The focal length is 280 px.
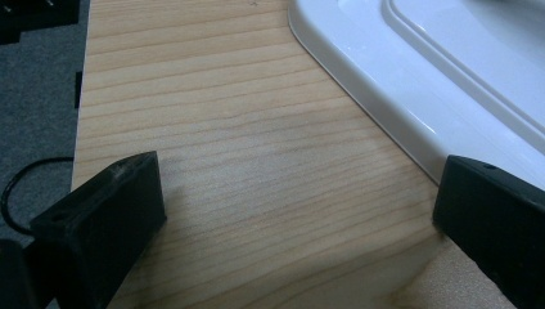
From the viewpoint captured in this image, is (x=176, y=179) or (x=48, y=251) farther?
(x=176, y=179)

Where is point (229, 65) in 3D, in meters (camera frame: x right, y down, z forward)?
(-0.020, -0.041, 0.129)

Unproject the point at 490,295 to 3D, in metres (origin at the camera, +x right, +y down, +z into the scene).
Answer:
(0.070, 0.045, 0.090)

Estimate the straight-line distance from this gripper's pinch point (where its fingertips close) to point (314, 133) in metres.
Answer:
0.018

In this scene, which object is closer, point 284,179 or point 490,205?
point 490,205

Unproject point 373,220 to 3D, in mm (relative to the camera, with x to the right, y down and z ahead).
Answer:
(36, 24, 100)

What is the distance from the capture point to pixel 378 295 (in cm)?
9.0

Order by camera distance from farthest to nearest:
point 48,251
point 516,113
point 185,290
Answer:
point 516,113 → point 185,290 → point 48,251

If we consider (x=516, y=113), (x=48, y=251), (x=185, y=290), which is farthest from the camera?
(x=516, y=113)

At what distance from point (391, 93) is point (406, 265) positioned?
0.062 m

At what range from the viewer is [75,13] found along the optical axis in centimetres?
107.3

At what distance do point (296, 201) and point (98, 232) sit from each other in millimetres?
63

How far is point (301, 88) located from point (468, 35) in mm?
83

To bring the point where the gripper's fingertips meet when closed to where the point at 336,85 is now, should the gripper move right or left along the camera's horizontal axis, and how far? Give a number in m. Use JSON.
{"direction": "right", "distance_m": 0.019}

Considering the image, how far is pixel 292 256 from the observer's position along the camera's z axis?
0.095 m

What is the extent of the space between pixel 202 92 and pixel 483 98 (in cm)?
11.9

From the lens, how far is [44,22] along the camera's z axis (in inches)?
41.54

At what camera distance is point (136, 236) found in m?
0.073

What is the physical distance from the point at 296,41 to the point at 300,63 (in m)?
0.014

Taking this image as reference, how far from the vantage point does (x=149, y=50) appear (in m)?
0.132

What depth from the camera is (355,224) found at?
0.325 feet

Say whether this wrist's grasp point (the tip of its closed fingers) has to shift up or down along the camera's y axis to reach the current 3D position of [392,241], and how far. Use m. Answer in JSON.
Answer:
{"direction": "down", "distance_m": 0.023}

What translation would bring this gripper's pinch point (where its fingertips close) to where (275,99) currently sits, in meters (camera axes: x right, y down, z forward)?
(-0.008, -0.031, 0.008)

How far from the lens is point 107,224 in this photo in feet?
0.208

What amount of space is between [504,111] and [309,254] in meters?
0.098

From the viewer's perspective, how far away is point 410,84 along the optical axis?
110 millimetres

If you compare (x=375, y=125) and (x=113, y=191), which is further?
(x=375, y=125)
